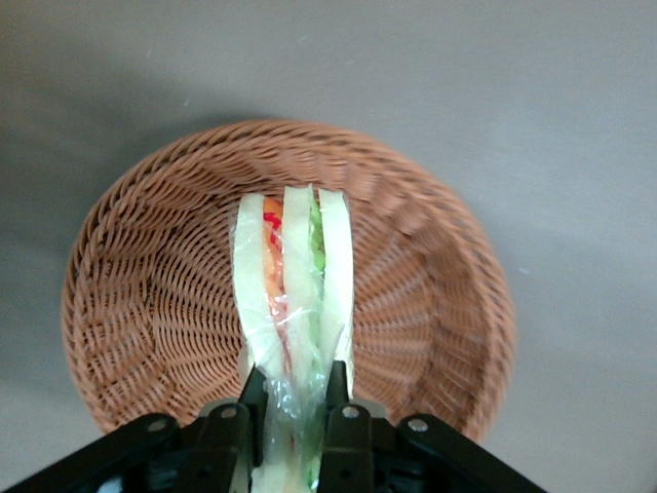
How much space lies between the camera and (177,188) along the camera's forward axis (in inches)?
9.86

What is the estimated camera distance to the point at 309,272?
0.484 ft

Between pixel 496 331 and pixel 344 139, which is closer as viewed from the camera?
pixel 344 139

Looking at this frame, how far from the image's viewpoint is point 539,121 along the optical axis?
263mm

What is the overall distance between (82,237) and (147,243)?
42mm

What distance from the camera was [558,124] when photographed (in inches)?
10.37

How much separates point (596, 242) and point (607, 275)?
0.03 metres

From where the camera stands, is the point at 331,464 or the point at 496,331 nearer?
the point at 331,464

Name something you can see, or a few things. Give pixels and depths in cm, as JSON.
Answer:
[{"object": "sandwich", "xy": [294, 298], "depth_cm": 14.5}]

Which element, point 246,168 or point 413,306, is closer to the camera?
point 246,168

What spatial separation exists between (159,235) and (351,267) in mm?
182

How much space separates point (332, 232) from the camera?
15.4cm

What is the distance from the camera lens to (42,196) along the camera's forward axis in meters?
0.29

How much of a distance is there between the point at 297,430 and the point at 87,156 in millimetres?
253

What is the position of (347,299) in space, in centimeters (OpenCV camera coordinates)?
(0.6, 1.8, 14.7)

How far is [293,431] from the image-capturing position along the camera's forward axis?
13.3cm

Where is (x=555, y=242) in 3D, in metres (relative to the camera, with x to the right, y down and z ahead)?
(0.162, -0.006, 0.286)

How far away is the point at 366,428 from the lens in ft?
0.35
